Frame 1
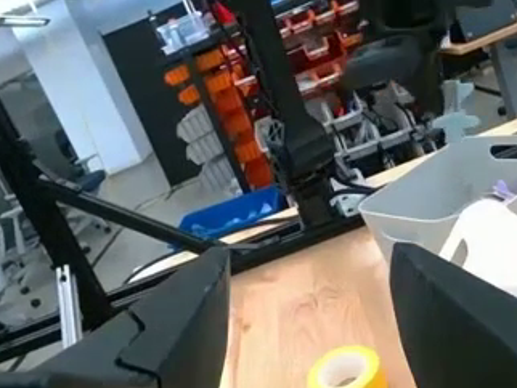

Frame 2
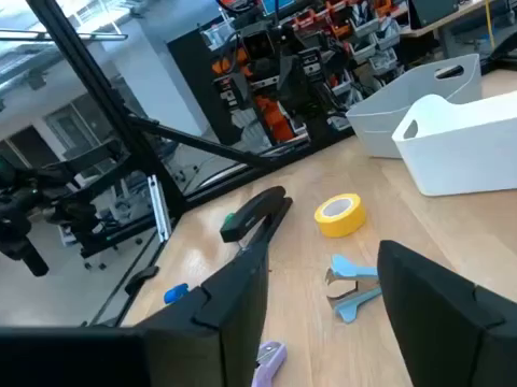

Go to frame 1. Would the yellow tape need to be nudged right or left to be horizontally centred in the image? Left.
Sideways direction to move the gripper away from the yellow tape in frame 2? Left.
